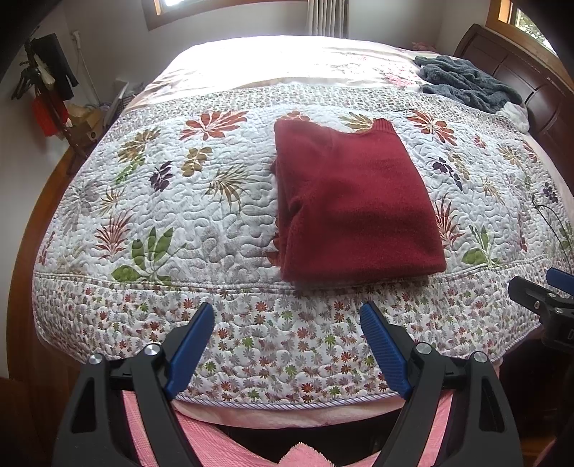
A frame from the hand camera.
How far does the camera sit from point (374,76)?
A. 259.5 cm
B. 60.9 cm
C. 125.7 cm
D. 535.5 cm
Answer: B
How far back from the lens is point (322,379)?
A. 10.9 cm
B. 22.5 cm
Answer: B
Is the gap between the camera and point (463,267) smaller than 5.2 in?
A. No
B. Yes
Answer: A
